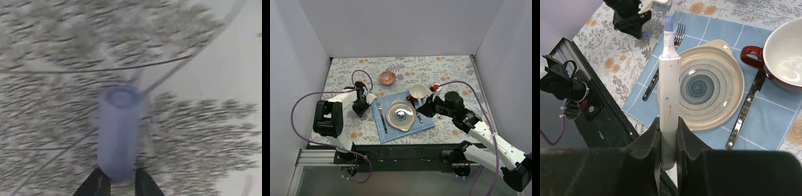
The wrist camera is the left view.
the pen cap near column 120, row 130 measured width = 0.5in
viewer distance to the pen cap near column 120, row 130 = 5.0in
